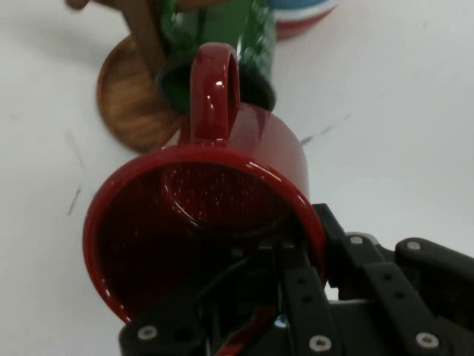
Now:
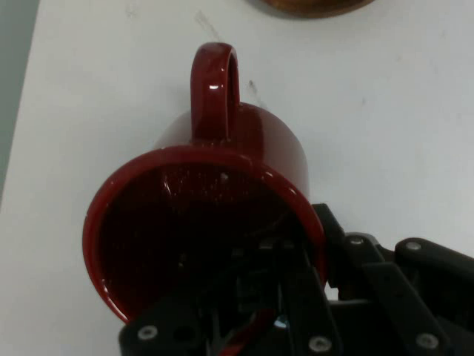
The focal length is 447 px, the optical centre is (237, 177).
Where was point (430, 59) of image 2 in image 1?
hidden
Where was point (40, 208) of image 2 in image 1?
out of view
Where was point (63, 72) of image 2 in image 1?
out of view
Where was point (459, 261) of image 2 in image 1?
on the gripper
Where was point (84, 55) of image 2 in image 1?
out of view
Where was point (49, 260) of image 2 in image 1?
out of view
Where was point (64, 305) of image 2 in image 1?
out of view
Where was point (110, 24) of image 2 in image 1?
out of view
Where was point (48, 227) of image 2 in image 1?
out of view
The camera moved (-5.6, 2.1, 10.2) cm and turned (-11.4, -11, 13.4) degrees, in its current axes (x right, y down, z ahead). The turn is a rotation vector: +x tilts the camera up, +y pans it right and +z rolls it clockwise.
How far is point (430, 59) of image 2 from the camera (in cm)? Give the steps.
Same point in image 1: hidden, so can't triangulate
Depth by eye ≈ 29.9 cm
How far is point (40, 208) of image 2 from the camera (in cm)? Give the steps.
Same point in image 1: out of view, so can't triangulate
Depth by eye ≈ 34.1 cm
